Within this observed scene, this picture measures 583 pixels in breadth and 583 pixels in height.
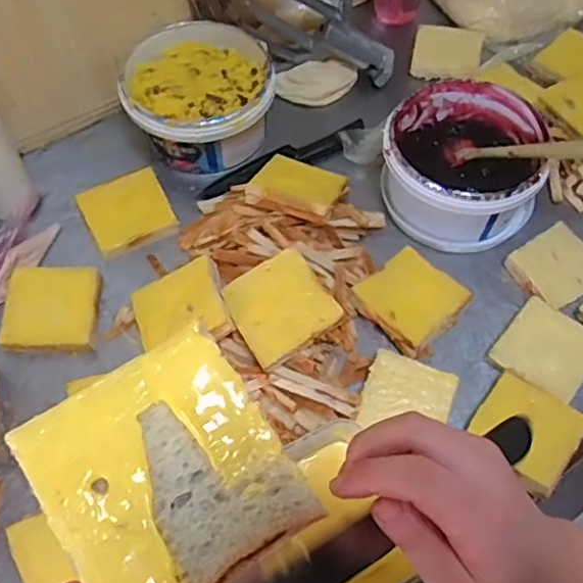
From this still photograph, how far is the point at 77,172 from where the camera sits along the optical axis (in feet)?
3.148

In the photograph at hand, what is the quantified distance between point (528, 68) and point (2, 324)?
0.863 m

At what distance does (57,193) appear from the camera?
37.42 inches

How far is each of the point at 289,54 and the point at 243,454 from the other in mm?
805

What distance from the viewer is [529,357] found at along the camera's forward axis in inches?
27.85

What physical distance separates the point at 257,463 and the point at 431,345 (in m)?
0.489

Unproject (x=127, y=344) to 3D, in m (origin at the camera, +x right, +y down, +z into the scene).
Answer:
(-0.203, 0.067, 0.759)

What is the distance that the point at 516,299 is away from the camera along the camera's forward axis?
77.7cm

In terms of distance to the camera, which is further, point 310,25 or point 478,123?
point 310,25

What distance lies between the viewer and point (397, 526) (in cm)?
26.4

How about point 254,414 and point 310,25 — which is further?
point 310,25

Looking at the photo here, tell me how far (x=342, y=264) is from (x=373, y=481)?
0.542 meters

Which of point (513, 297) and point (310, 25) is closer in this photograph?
point (513, 297)

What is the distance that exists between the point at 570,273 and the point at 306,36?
0.520 meters

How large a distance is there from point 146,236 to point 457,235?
1.368ft

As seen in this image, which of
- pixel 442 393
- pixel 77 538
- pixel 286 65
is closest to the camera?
pixel 77 538

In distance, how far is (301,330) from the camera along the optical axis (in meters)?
0.701

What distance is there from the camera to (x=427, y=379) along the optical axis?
697 mm

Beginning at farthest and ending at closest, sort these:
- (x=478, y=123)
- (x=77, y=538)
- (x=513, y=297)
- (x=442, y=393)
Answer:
(x=478, y=123) → (x=513, y=297) → (x=442, y=393) → (x=77, y=538)

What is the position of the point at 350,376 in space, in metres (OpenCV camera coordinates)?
(0.073, 0.104, 0.730)

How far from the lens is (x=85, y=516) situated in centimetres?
26.1

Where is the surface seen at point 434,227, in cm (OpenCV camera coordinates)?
(19.5, -8.6, 82.7)

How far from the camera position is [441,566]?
265 millimetres
